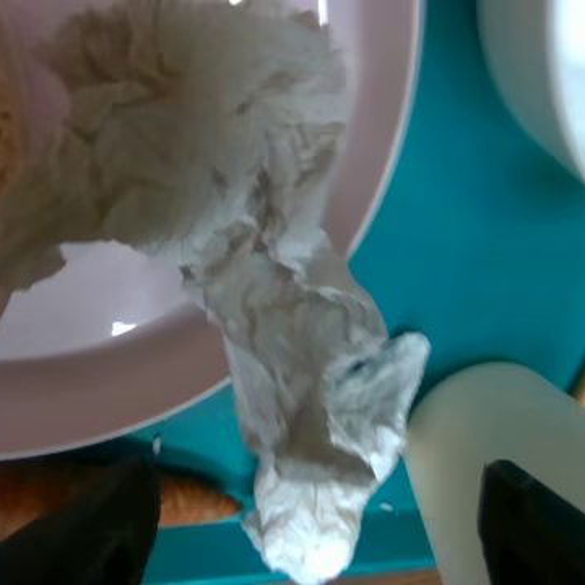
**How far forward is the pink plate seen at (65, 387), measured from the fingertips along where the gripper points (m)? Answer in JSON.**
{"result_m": 0.040}

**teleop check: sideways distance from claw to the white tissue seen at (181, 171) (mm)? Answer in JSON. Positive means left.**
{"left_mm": 21}

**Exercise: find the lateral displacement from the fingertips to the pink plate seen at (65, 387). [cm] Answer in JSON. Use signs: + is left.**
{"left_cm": 6.5}

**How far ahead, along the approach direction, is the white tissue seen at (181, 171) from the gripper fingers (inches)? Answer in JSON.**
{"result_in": 0.4}

